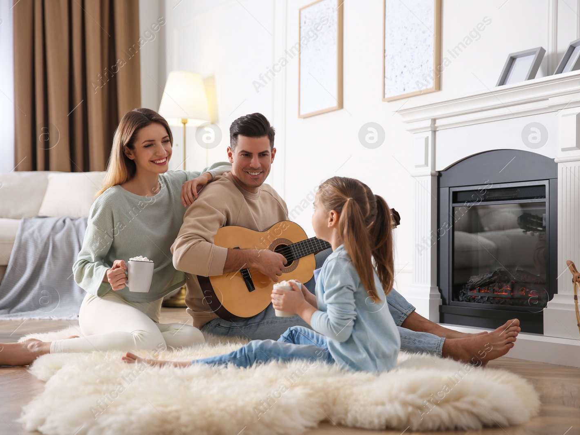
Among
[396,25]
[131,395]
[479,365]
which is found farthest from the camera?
[396,25]

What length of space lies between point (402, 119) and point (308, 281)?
3.63 feet

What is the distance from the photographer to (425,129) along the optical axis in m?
2.45

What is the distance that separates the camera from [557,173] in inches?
78.1

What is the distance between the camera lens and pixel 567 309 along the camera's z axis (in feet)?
6.24

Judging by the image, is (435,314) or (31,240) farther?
(31,240)

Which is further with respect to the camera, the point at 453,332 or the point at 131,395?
the point at 453,332

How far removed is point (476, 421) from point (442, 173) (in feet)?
4.69

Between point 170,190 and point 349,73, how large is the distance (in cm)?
151

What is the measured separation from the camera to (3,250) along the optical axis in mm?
3056

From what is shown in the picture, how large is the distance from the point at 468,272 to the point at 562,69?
2.79 feet

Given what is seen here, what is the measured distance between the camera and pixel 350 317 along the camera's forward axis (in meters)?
1.28

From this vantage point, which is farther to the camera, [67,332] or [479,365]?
[67,332]

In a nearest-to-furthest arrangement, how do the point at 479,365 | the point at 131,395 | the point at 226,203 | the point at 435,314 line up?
the point at 131,395 < the point at 479,365 < the point at 226,203 < the point at 435,314

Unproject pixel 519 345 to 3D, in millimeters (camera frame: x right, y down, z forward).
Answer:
(825, 462, 2026)

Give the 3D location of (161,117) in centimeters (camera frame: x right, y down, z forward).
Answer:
(-46, -35, 200)

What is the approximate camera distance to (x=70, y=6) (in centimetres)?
430

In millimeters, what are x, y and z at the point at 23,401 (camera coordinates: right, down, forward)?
(-630, 435, 1333)

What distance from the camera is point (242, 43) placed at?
3.95m

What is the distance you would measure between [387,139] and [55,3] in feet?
9.39

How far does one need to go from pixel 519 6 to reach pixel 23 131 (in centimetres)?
338

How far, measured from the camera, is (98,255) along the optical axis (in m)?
1.83

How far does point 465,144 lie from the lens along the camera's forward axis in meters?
2.30
